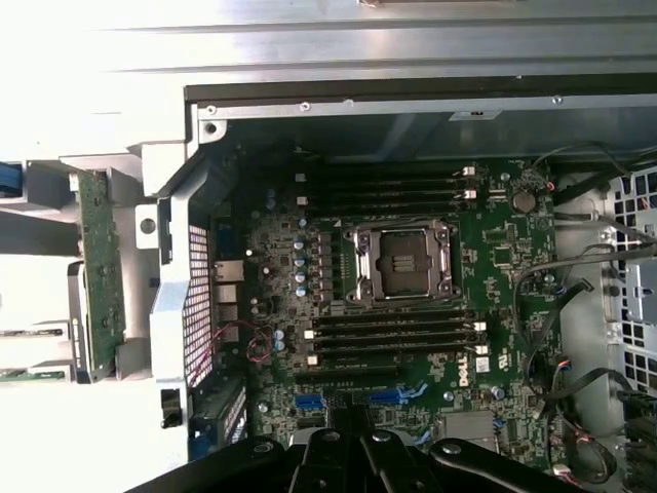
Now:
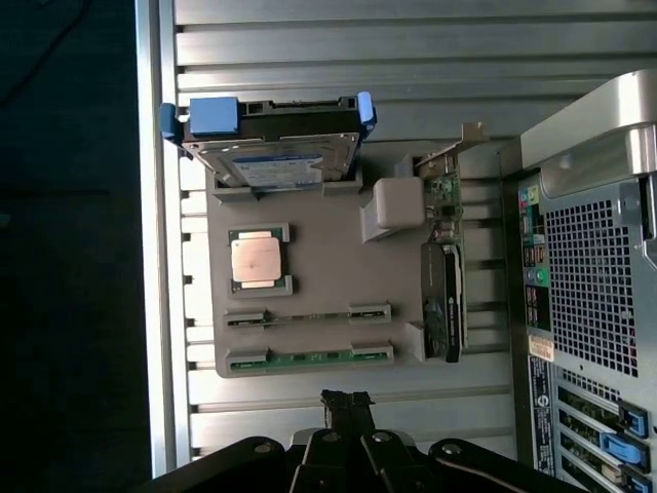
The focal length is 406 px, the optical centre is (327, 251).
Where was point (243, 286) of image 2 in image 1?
out of view
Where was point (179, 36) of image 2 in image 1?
out of view
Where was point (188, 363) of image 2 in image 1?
out of view
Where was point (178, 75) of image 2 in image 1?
out of view
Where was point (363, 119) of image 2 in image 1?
out of view
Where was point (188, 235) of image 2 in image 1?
out of view
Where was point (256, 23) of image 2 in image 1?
out of view
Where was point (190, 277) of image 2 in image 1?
out of view
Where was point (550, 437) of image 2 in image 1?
hidden
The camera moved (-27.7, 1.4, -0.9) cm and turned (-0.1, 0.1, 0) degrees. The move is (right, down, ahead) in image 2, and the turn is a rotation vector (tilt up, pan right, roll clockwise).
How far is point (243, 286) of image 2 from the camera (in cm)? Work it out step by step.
Same point in image 1: out of view, so can't triangulate
Depth ≈ 35.7 cm
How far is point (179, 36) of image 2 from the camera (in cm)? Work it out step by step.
Same point in image 1: out of view, so can't triangulate
Depth ≈ 38.4 cm
